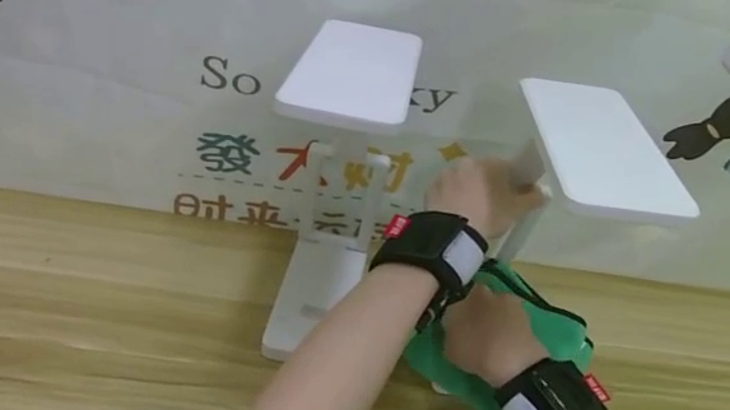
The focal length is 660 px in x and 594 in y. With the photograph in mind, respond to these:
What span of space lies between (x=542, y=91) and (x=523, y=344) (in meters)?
0.198

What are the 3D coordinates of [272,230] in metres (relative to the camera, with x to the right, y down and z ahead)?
(-0.099, 0.029, 0.702)

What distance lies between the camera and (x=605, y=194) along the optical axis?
346mm

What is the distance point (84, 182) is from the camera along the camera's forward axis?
2.208ft

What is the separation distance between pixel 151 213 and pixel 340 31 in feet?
1.209

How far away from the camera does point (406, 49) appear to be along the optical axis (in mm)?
427

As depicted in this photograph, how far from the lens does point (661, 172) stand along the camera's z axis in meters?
0.370

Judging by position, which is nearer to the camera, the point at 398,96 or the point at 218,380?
the point at 398,96

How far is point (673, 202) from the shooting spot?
0.350 m

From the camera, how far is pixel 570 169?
0.362 m

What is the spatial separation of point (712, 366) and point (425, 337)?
0.981 feet

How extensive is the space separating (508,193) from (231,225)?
32.0 centimetres

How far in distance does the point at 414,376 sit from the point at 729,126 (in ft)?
1.155

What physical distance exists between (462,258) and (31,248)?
1.440 feet

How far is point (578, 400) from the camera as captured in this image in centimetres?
44.0

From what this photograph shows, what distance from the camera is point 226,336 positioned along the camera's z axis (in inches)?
23.42

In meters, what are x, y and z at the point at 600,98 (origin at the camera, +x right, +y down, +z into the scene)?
(0.156, -0.079, 0.434)

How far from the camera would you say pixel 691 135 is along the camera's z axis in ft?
1.827

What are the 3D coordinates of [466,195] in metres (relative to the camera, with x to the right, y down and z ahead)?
(0.075, -0.009, 0.491)
